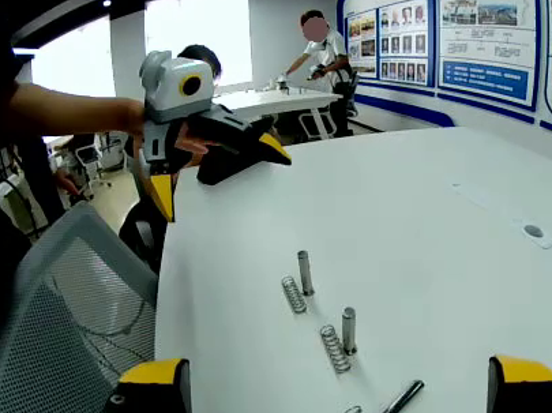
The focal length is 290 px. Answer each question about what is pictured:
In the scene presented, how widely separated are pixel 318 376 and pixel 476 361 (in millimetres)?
155

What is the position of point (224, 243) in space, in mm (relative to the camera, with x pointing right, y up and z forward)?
(-85, -58, 460)

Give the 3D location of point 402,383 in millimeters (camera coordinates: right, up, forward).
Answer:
(105, -157, 201)

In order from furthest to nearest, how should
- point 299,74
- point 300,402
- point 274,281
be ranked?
1. point 299,74
2. point 274,281
3. point 300,402

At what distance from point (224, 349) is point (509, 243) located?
43.1 cm

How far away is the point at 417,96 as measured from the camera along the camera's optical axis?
2.793 m

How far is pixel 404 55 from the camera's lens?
2.810 m

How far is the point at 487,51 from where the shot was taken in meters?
1.681

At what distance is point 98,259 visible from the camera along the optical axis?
0.333 metres

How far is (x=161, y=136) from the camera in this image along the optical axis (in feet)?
1.013

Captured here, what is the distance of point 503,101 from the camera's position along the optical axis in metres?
1.697

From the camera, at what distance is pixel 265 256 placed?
0.410 meters

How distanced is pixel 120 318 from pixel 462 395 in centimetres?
38.9

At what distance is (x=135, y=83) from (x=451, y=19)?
171.52 inches

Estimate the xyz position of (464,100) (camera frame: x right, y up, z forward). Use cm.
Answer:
(169.0, 105.2, 214.6)

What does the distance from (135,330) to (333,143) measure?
2.504ft

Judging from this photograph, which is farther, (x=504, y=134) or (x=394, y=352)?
(x=504, y=134)

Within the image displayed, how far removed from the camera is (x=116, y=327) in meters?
0.296

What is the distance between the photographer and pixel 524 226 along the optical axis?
14.24 inches

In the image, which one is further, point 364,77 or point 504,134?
point 364,77

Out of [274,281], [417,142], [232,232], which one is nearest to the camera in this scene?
[274,281]

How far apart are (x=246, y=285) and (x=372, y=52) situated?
4.006 meters
